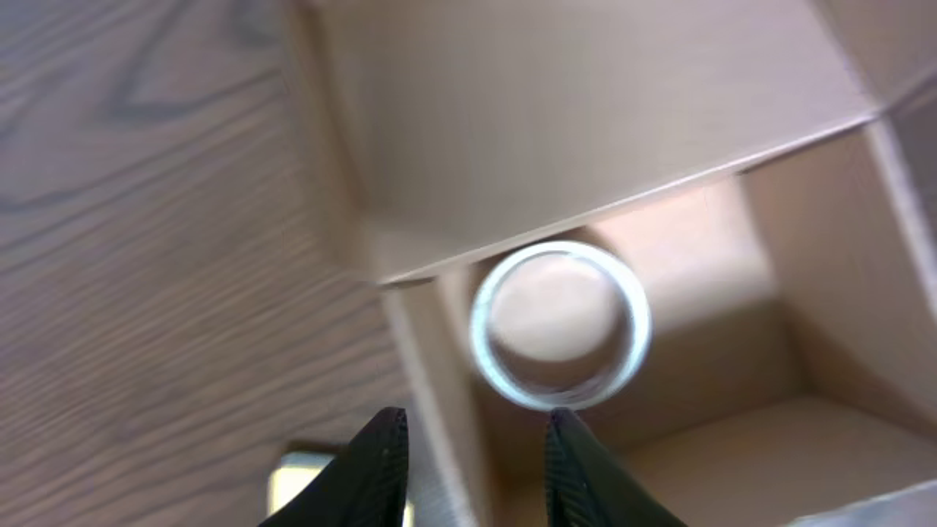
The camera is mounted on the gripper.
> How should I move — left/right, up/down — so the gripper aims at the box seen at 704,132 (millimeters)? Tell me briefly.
86 mm right and 39 mm up to line up with the box seen at 704,132.
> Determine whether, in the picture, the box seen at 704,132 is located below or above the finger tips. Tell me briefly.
The box seen at 704,132 appears above the finger tips in the picture.
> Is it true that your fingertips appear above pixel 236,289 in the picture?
No.
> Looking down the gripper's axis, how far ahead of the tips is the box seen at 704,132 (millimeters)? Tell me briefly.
107 mm from the fingertips.
